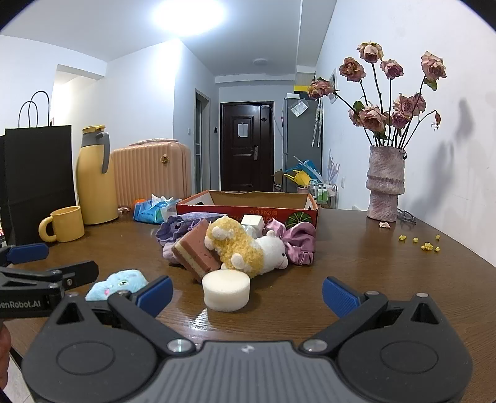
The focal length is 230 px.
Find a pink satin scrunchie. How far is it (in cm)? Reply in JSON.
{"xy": [298, 240], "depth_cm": 39.4}
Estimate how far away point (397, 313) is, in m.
0.073
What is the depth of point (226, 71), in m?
3.912
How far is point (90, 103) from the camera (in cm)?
272.5
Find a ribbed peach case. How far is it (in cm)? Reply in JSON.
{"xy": [157, 165], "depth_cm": 71.9}
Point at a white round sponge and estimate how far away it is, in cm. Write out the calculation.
Position in the image: (226, 289)
Endpoints: (203, 290), (249, 290)
Apparent span = 249 - 203 = 46 px
Real span ~ 5.6 cm
Depth = focal length * real span / apparent span = 230 * 5.6 / 46 = 28.0 cm
